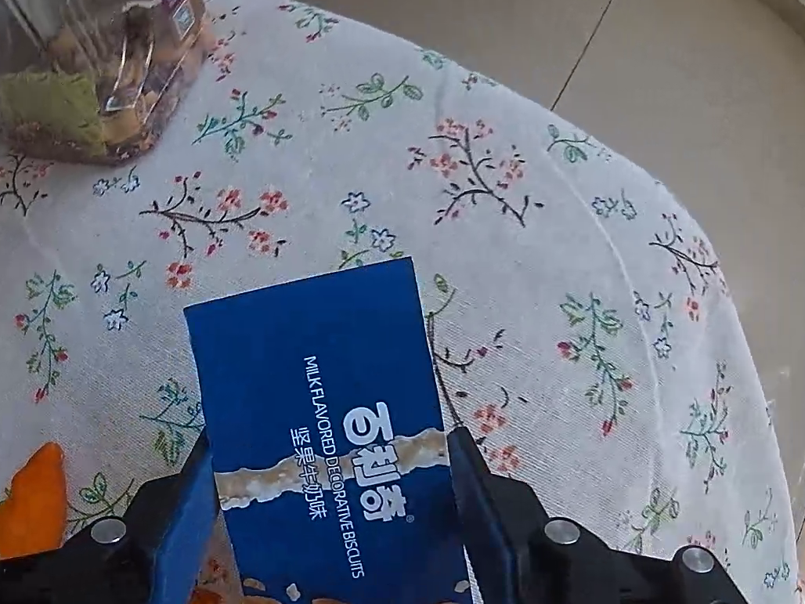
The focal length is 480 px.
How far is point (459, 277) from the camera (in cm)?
17.0
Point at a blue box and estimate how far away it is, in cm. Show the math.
Location: (332, 435)
Edge pixels: (220, 488), (445, 444)
Apparent size = sqrt((445 - 220)**2 + (488 - 444)**2) = 229 px
Physical size ~ 5.1 cm
Depth = focal length * physical size / apparent size = 480 * 5.1 / 229 = 10.7 cm
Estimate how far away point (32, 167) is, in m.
0.192
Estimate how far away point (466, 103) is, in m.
0.192
